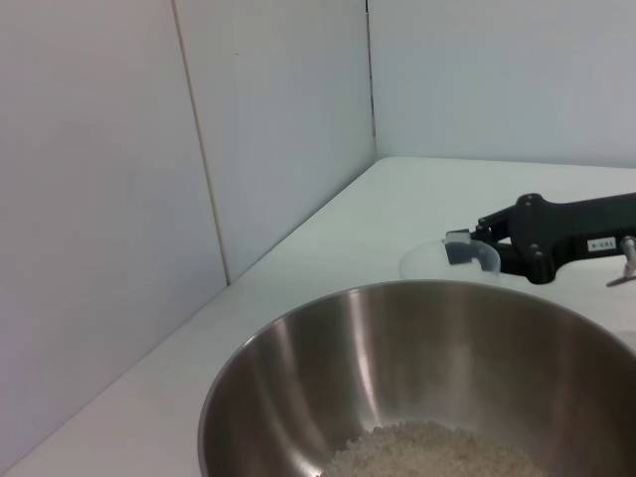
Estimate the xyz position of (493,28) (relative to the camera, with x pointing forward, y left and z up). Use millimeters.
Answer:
(743, -221, 259)

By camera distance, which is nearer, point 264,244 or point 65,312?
point 65,312

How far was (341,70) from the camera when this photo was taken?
2.474ft

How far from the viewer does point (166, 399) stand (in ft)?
1.482

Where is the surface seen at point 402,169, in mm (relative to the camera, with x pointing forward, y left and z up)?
(835, -126, 99)

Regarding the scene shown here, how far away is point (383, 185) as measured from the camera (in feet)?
2.593

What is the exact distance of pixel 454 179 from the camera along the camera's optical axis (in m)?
0.780

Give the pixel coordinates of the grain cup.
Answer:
(450,261)

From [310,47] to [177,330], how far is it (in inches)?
13.70

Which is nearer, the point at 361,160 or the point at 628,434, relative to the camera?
the point at 628,434

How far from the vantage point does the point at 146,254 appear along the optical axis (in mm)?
490

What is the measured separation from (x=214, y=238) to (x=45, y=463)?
23.6 cm

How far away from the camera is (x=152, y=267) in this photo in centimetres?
49.8

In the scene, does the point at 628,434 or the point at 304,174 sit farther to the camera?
the point at 304,174

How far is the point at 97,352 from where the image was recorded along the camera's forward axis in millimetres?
459

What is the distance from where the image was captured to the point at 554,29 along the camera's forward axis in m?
0.714

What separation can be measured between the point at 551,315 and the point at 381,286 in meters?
0.103

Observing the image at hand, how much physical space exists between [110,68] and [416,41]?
476mm
